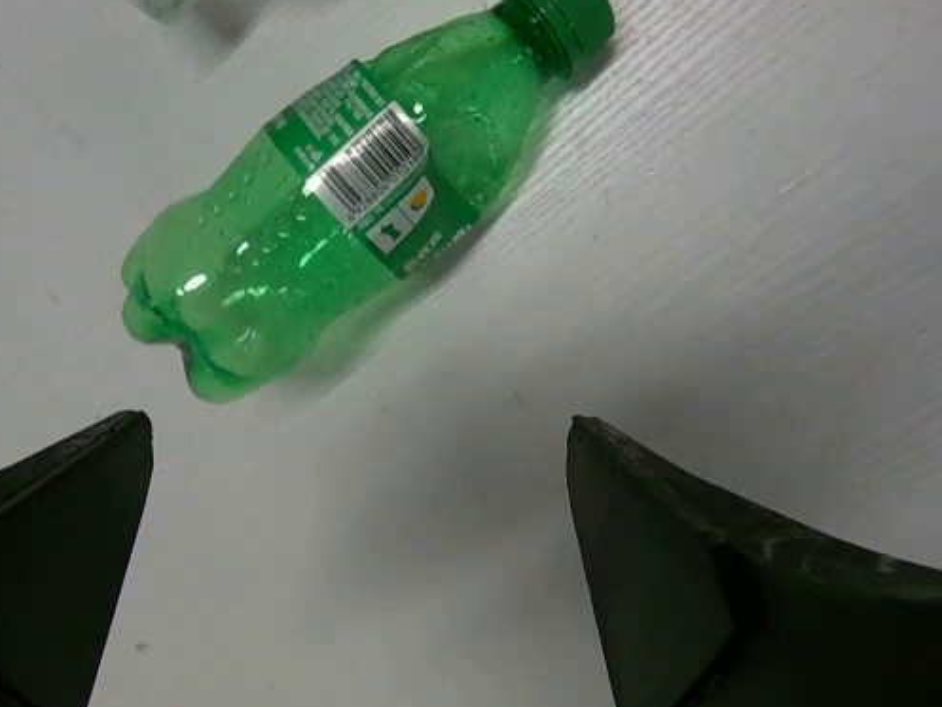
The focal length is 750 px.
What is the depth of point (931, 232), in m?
0.201
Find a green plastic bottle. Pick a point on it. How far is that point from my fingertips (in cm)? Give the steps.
Where the fingertips would meet: at (355, 432), depth ≈ 14.9 cm
Green plastic bottle: at (398, 152), depth ≈ 18.7 cm
Forward = object depth - fingertip depth = 18.7 - 14.9 = 3.8 cm
Right of the fingertips ≈ 1.0 cm
Down from the fingertips ≈ -6.6 cm
Distance = sqrt(forward^2 + right^2 + down^2) = sqrt(3.8^2 + 1.0^2 + (-6.6)^2) = 7.7 cm
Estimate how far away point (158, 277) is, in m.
0.210
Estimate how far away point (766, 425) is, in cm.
22.3
